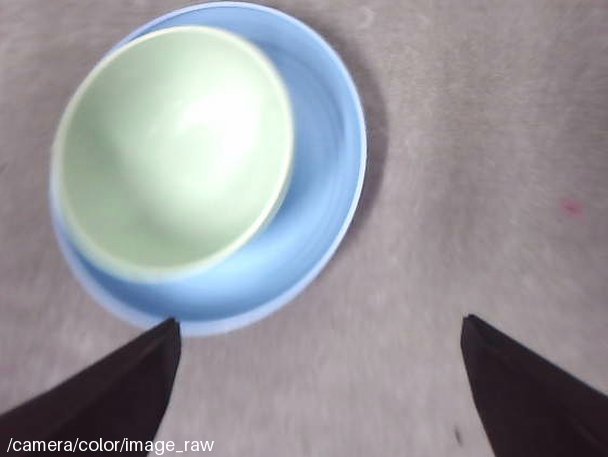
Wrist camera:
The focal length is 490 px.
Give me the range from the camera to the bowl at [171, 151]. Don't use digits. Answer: Thirty-two centimetres.
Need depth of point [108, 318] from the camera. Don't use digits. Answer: Thirty-two centimetres.
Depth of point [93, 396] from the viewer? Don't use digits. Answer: Nine centimetres.
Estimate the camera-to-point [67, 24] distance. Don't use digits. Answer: Thirty-seven centimetres.
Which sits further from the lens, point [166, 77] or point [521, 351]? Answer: Point [166, 77].
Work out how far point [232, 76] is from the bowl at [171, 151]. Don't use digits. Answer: Seven centimetres.
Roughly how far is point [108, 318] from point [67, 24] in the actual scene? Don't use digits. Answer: Twenty-two centimetres.
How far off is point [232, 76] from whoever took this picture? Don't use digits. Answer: Twenty-nine centimetres.
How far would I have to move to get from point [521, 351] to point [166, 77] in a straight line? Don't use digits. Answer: Twenty-six centimetres.
